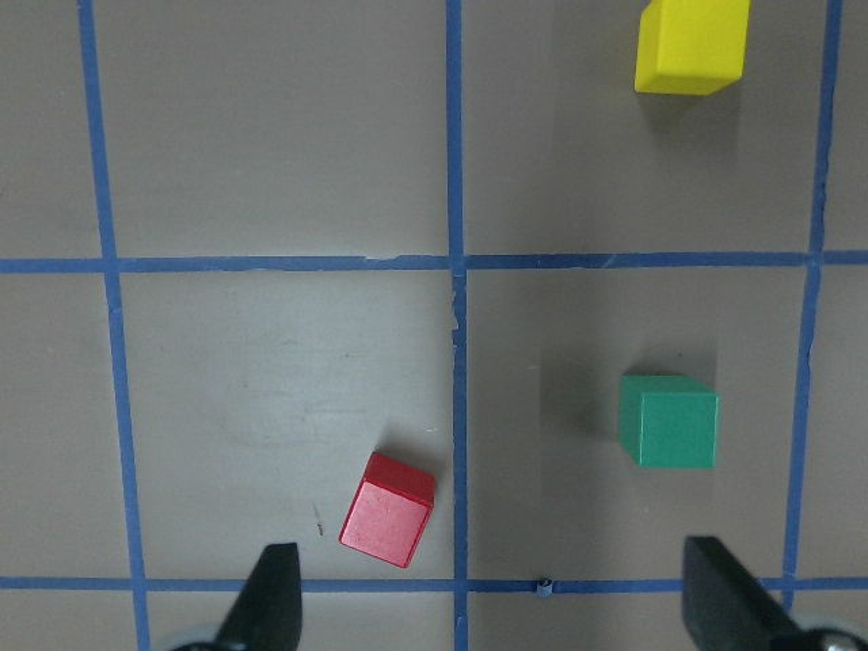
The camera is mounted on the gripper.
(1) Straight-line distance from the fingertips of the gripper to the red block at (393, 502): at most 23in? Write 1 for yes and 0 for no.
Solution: 1
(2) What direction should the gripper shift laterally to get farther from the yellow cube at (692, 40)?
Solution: Left.
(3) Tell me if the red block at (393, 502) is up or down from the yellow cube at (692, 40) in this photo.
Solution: Down.
